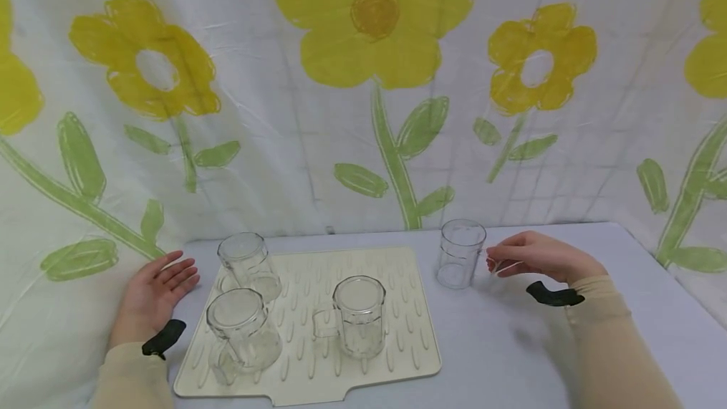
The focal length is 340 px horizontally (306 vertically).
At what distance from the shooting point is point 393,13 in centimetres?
50.6

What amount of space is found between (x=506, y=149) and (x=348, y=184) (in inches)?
12.33

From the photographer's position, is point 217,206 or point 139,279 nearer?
point 139,279

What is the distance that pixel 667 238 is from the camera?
2.008 feet

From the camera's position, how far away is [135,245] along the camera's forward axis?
0.61 meters

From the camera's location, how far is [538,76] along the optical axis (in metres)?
0.56

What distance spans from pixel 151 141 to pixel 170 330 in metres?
0.34

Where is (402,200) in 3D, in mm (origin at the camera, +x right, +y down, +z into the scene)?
(83, -9, 720)

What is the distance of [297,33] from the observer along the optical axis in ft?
1.70

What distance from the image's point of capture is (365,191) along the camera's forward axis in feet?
2.29

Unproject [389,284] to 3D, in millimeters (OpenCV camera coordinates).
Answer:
(50, 170, 635)

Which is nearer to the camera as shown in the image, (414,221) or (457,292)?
(457,292)

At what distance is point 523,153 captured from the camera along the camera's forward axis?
25.61 inches

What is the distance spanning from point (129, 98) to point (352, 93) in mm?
338

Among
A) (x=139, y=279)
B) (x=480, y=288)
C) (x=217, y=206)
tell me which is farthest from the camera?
(x=217, y=206)

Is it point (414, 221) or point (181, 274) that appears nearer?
point (181, 274)

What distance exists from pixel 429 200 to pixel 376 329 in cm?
32.4

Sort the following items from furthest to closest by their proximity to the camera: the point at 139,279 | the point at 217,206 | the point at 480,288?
the point at 217,206 → the point at 480,288 → the point at 139,279

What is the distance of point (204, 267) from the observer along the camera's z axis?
0.77 meters

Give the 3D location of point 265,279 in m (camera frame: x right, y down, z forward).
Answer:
(-0.184, 0.158, 0.643)

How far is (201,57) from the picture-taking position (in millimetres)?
516

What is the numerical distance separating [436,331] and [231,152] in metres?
0.50

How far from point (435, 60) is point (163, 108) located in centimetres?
43.5
